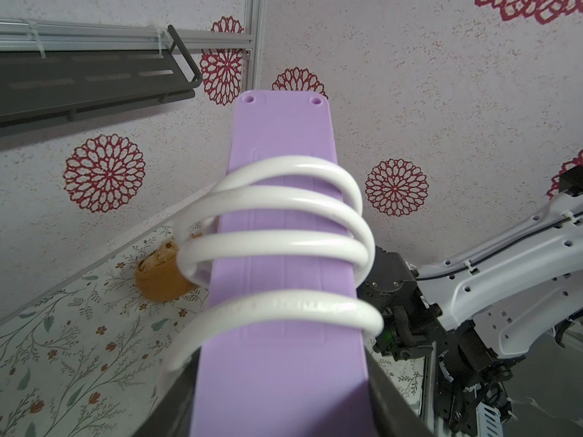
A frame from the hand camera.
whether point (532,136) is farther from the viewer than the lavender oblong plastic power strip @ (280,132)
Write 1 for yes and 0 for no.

1

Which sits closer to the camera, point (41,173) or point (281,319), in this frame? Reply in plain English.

Looks like point (281,319).

